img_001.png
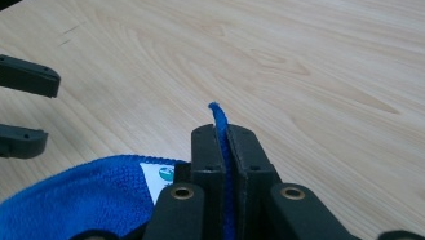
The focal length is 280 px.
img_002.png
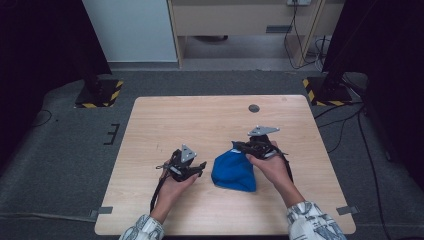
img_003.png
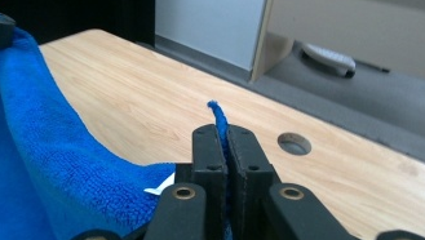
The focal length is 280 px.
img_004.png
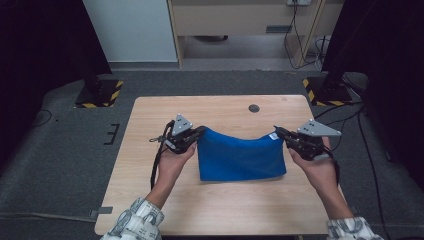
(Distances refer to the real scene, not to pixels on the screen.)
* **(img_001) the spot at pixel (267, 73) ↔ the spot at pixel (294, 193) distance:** 0.194 m
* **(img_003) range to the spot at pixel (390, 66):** 1.297 m
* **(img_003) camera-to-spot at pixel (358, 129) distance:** 1.428 m
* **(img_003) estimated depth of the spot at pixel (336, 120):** 1.468 m
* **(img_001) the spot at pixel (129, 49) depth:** 0.299 m
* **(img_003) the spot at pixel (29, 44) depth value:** 0.234 m
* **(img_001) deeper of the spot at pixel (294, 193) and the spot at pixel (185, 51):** the spot at pixel (185, 51)
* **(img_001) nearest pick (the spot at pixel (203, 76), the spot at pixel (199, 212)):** the spot at pixel (199, 212)
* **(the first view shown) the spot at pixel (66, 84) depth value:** 0.274 m
